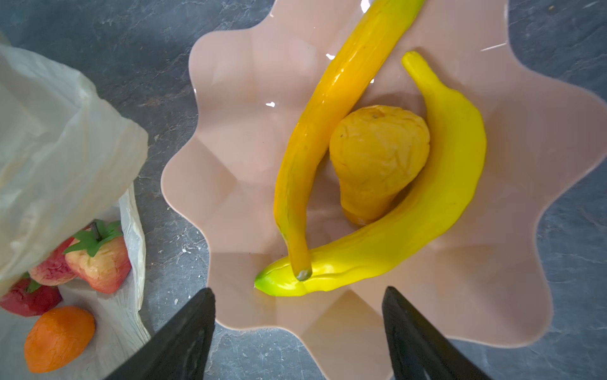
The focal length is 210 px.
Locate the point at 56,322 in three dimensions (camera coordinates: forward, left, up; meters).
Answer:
(0.234, 0.267, -0.141)

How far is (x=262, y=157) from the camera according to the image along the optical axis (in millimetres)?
196

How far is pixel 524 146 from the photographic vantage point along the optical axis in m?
0.124

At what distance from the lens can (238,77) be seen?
0.174 m

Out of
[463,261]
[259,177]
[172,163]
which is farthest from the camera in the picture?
[259,177]

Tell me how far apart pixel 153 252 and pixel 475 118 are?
1.062ft

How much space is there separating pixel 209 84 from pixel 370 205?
0.485ft

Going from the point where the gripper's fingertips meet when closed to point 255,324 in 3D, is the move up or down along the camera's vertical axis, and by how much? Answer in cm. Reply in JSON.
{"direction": "down", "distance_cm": 4.1}

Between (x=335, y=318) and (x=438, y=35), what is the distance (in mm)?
195

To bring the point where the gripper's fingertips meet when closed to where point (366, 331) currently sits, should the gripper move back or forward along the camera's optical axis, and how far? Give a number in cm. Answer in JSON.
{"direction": "forward", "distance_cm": 4.6}

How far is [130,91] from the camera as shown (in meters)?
0.266

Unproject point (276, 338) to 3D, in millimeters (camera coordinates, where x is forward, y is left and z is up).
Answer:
(209, 22, -141)

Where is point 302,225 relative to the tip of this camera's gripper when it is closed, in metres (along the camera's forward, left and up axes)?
(0.060, -0.002, 0.023)

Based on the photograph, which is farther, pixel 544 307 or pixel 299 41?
pixel 299 41

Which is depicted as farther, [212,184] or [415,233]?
[212,184]

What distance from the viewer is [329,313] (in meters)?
0.156

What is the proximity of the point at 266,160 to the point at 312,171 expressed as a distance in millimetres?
49

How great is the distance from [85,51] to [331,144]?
37.1 cm

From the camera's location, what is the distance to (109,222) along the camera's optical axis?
0.255m

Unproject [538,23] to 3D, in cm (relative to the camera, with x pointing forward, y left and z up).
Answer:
(16.4, -18.5, 11.6)

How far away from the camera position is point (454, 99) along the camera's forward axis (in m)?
0.135

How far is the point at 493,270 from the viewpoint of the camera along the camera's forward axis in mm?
127

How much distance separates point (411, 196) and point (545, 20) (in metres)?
0.172

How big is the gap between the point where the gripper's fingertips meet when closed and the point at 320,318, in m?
0.072

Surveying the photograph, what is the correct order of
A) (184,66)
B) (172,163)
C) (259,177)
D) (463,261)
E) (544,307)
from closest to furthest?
(544,307), (463,261), (172,163), (259,177), (184,66)

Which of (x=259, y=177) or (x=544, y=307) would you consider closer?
(x=544, y=307)

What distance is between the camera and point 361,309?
15.2 cm
